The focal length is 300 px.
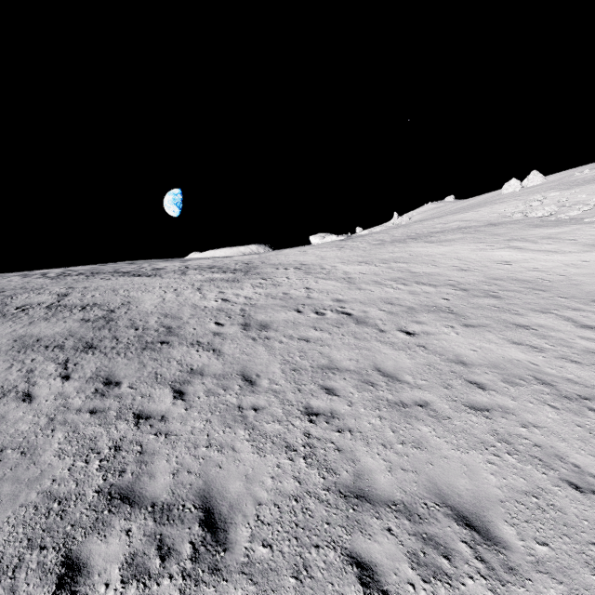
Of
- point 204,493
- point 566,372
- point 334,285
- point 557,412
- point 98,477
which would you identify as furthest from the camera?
point 334,285

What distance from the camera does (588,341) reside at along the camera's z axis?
389 inches

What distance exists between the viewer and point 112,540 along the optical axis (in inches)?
181

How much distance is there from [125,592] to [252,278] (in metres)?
19.2

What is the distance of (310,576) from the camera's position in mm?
4125

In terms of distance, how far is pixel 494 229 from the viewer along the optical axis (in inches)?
1051

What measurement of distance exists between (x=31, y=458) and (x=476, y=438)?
937 centimetres

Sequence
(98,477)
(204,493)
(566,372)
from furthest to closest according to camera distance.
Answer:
(566,372) → (98,477) → (204,493)

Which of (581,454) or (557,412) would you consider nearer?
(581,454)

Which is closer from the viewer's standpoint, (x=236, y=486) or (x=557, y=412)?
(x=236, y=486)

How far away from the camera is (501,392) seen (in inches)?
307

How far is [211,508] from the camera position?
16.6 feet

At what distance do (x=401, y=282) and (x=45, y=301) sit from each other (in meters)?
22.4

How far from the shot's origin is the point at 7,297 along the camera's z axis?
831 inches

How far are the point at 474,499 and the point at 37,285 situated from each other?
3425cm

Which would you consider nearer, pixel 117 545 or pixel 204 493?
pixel 117 545

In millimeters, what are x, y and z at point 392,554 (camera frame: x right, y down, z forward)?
(1405, 3790, 4387)

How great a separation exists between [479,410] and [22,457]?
10.2m

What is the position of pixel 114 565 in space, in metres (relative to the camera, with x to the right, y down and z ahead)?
(-2.63, 3.86, 4.28)

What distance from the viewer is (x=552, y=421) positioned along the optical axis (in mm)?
6785

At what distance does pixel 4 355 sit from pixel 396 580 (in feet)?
46.0

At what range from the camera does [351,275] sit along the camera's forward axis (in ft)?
66.0

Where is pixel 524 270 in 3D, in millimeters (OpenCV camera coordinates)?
(12798, -1544, 16750)
